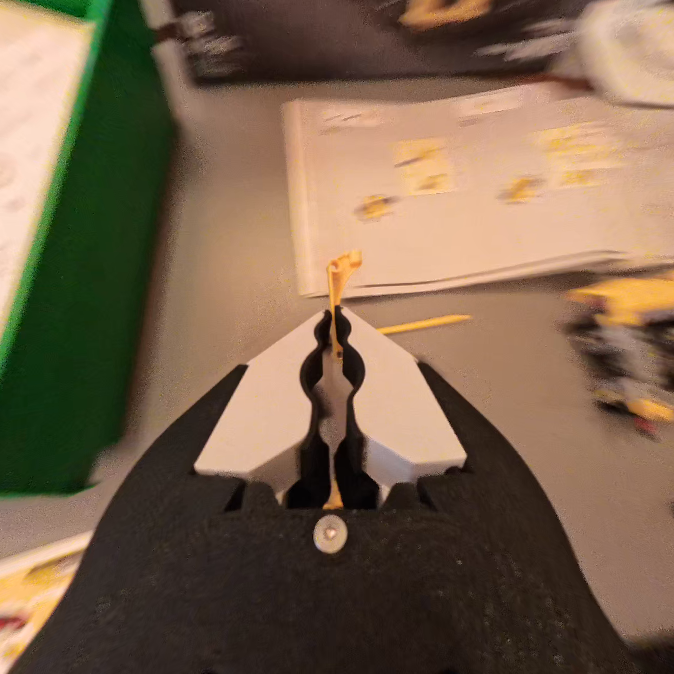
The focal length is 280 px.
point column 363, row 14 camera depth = 0.230 meters.
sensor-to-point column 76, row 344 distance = 0.128 meters.
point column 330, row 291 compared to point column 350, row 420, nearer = Point column 350, row 420.
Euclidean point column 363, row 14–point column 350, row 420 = 0.324 meters.
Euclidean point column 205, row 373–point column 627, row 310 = 0.297 meters.
